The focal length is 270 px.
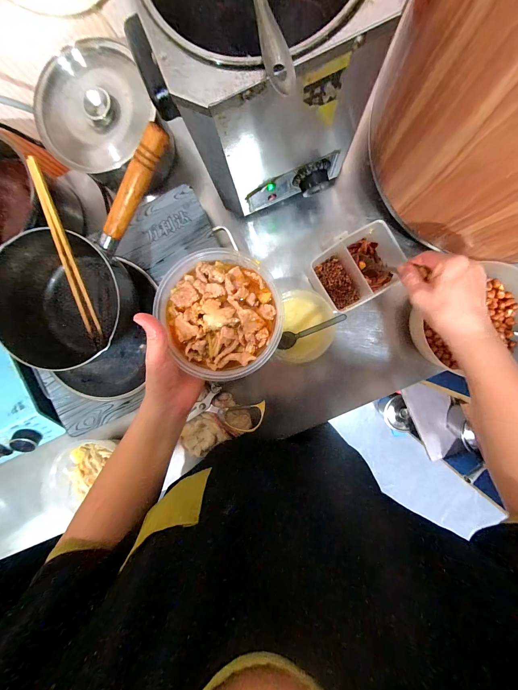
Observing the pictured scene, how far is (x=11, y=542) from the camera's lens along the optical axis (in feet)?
2.873

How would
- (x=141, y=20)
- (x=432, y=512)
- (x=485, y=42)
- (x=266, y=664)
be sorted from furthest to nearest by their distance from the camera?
(x=432, y=512)
(x=141, y=20)
(x=485, y=42)
(x=266, y=664)

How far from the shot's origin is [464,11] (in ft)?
0.669

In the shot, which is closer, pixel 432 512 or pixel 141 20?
pixel 141 20

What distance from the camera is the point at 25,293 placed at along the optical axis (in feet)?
1.294

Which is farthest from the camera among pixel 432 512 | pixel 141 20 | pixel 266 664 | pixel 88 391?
pixel 432 512

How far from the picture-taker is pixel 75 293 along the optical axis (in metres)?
0.378

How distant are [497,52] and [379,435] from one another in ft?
4.003

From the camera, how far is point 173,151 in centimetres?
37.5

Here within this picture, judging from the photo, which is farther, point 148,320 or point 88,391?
point 88,391

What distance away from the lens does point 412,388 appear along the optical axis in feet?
2.924

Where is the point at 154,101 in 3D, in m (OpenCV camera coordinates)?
(-0.127, -0.294, 0.330)

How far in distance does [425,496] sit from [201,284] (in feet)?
4.443

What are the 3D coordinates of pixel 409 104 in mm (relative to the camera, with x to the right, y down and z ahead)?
(158, -253, 288)

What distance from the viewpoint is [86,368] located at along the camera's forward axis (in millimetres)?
447

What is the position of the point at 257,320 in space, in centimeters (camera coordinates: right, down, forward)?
(-0.1, -2.8, 31.9)

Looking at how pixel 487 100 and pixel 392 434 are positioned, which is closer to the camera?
pixel 487 100

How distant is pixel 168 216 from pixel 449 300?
388 millimetres

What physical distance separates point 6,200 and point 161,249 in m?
0.330

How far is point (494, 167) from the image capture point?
25.1 centimetres

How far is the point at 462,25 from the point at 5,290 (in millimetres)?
549

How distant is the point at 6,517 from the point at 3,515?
0.015 m

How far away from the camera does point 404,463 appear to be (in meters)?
1.194
